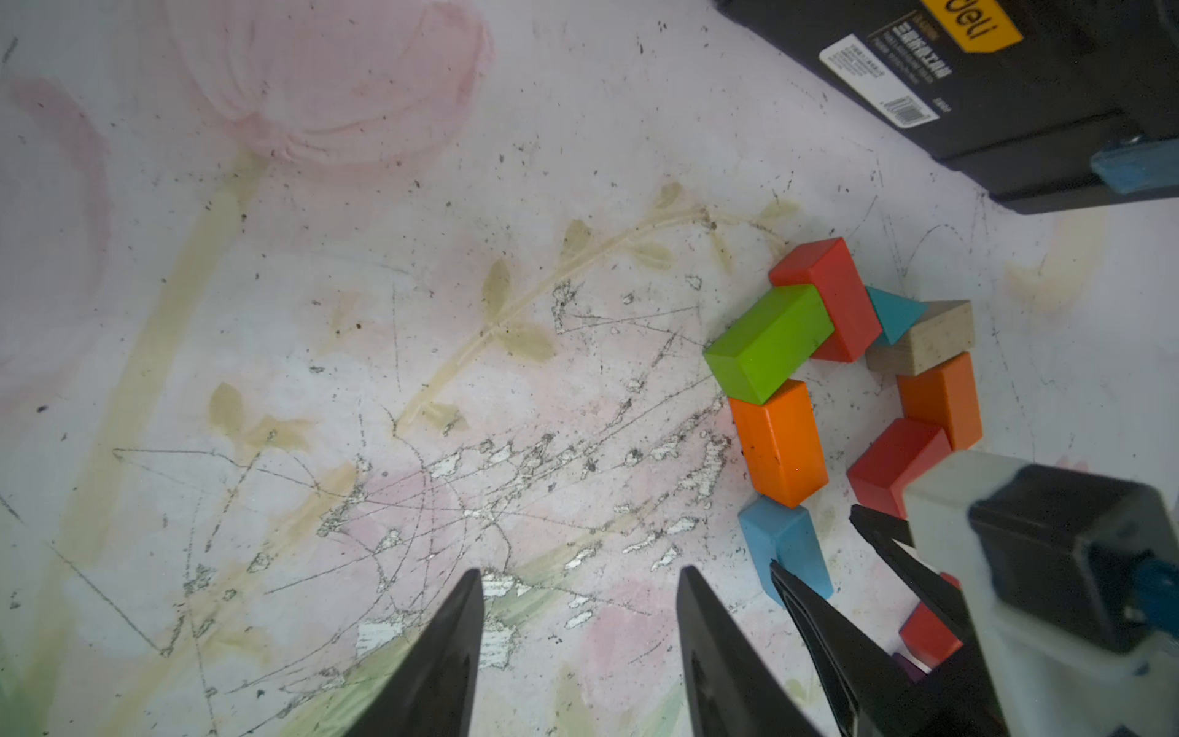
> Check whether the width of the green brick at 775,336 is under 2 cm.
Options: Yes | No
No
